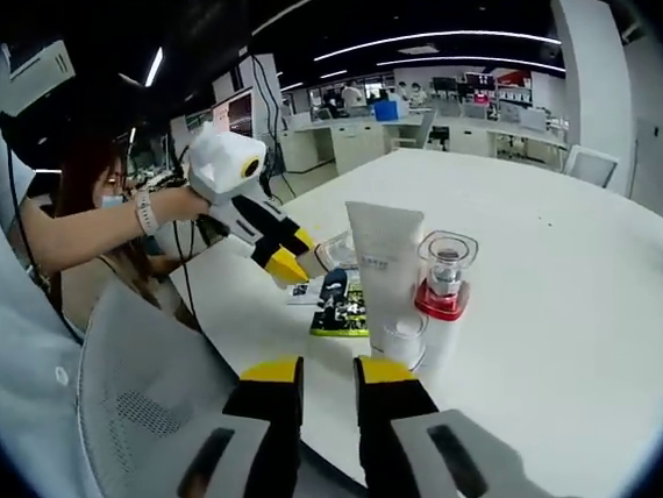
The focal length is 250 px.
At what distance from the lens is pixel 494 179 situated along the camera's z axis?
655 millimetres

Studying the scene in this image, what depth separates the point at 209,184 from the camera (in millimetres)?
221

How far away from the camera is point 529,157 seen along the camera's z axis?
2973 millimetres

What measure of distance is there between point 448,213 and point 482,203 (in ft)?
0.402

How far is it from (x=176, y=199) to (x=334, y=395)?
0.284 m

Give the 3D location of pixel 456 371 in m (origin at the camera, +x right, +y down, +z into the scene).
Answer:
(0.138, 0.136, 0.221)

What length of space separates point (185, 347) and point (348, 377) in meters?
0.223

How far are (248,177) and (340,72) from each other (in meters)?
5.907

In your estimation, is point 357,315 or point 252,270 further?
point 252,270

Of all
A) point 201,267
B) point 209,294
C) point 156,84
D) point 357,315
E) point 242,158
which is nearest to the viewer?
point 242,158

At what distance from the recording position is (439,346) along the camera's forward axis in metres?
0.170

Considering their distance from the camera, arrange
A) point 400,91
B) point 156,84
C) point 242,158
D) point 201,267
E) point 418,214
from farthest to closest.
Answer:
point 400,91, point 156,84, point 201,267, point 242,158, point 418,214

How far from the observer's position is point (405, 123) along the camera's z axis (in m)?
2.223

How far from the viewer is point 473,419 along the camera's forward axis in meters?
0.168

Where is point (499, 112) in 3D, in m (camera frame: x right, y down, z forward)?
(3.219, -2.611, 3.327)

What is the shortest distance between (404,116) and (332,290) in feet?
10.135

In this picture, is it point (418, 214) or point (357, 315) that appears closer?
point (418, 214)

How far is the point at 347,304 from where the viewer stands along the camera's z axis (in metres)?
0.342

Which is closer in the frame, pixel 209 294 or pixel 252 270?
pixel 209 294

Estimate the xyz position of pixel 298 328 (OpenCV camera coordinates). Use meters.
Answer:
(-0.045, 0.109, 0.322)

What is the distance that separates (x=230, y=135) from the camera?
22.5 cm

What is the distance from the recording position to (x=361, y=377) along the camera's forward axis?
9.2 centimetres

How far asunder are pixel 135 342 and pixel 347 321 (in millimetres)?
267
